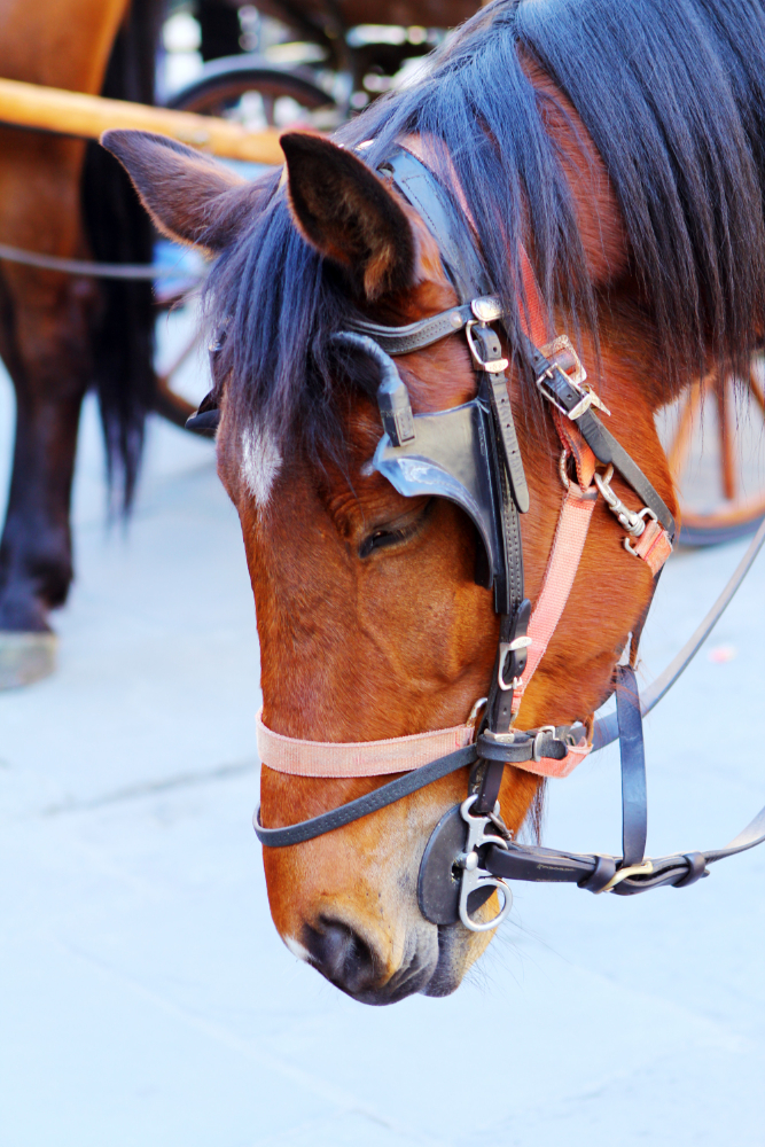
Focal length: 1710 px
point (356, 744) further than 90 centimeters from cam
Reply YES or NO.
YES

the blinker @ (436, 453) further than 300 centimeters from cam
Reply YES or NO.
NO

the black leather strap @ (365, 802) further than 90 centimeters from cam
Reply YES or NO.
YES

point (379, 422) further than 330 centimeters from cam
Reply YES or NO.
NO

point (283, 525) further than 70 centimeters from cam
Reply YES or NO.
YES

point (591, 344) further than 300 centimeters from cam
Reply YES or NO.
NO

